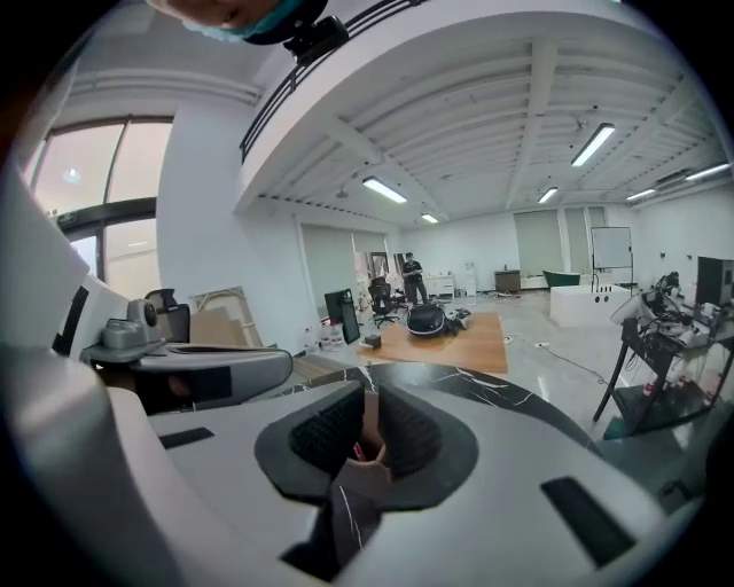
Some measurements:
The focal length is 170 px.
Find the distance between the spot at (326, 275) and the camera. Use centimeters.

388

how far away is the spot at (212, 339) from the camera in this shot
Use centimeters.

180

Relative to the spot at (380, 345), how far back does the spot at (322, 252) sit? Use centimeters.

249

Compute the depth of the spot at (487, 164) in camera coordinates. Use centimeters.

233

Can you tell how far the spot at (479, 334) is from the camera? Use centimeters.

118

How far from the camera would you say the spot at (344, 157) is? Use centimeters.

203

